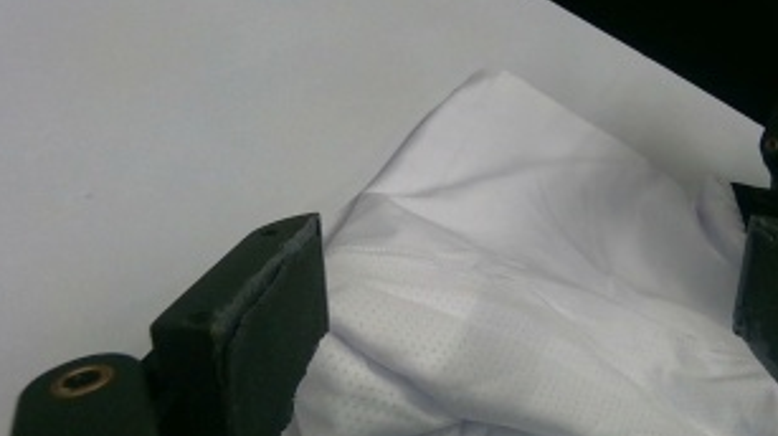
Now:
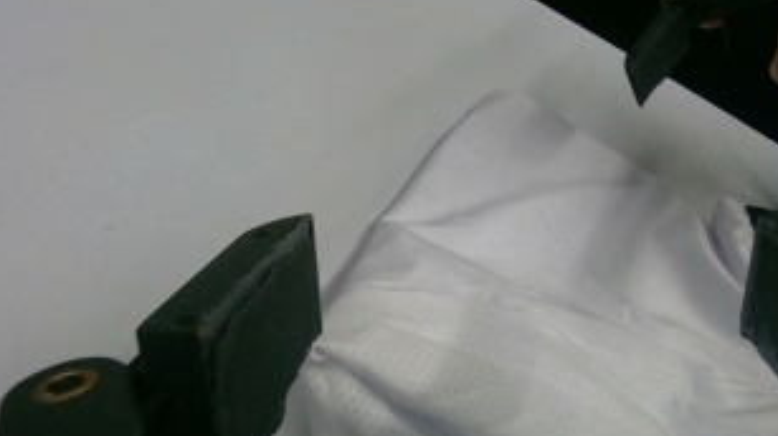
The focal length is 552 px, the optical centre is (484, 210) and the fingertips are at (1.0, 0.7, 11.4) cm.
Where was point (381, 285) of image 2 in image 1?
[361, 249]
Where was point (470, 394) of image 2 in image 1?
[450, 354]
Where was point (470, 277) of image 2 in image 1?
[452, 245]
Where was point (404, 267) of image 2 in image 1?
[386, 234]
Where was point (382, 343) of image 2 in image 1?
[361, 303]
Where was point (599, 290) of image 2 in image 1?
[583, 262]
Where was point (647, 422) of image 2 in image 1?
[629, 386]
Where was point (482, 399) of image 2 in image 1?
[463, 359]
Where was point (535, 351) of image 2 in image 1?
[518, 317]
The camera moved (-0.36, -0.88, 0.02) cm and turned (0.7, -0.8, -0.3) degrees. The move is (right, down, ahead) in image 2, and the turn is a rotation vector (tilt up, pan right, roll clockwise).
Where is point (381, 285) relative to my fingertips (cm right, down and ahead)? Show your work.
Same point in image 1: (361, 249)
Lens distortion: small
Without the rotation = (361, 249) rotated by (-0.7, 0.8, 0.3) degrees = (369, 255)
Disparity in y = 255 − 285 = -30 px
Pixels from centre = 255 − 210 = 45 px
Depth = (focal length × move down − pixels from centre × move ahead) / disparity = (552 × (-0.88) − 45 × 0.02) / (-30) = (-485.76 − 0.9) / (-30) = -486.66 / (-30) = 16.2 cm
Right of the camera = (x − centre x) × depth / focal length = (381 − 484) × 16.2 / 552 = -3.0 cm
Down from the camera = (y − centre y) × depth / focal length = (285 − 210) × 16.2 / 552 = 2.2 cm
From the fingertips = (right, down, depth) − fingertips = (-3.0, 2.2, 16.2) − (1.0, 0.7, 11.4) = (-4.0, 1.5, 4.8) cm
Between the fingers? no
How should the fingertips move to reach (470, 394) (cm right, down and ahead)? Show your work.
Same point in image 1: (450, 354)
Lens distortion: small
Without the rotation = (450, 354) rotated by (-0.7, 0.8, 0.3) degrees = (457, 361)
Disparity in y = 361 − 394 = -33 px
Pixels from centre = 361 − 210 = 151 px
Depth = (focal length × move down − pixels from centre × move ahead) / disparity = (552 × (-0.88) − 151 × 0.02) / (-33) = (-485.76 − 3.02) / (-33) = -488.78 / (-33) = 14.8 cm
Right of the camera = (x − centre x) × depth / focal length = (470 − 484) × 14.8 / 552 = -0.4 cm
Down from the camera = (y − centre y) × depth / focal length = (394 − 210) × 14.8 / 552 = 4.9 cm
From the fingertips = (right, down, depth) − fingertips = (-0.4, 4.9, 14.8) − (1.0, 0.7, 11.4) = (-1.4, 4.2, 3.4) cm
Between the fingers? no
